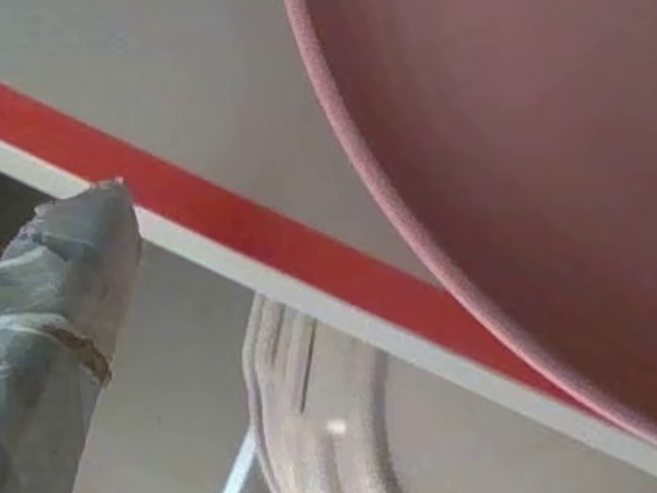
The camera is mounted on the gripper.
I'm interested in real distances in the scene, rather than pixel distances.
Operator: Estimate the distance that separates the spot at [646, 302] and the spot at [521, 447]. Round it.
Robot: ~0.10 metres.
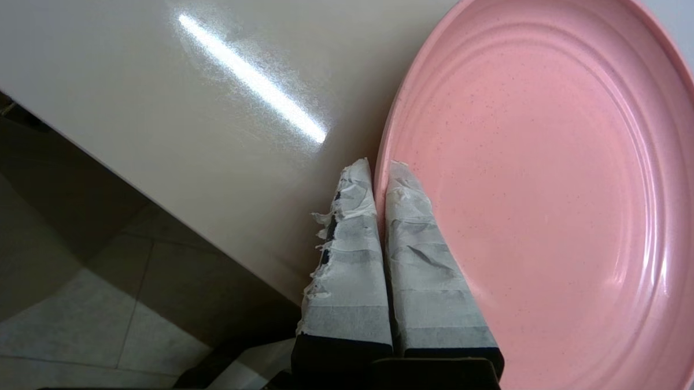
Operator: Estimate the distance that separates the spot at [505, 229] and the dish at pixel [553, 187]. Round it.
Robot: ~0.03 metres.
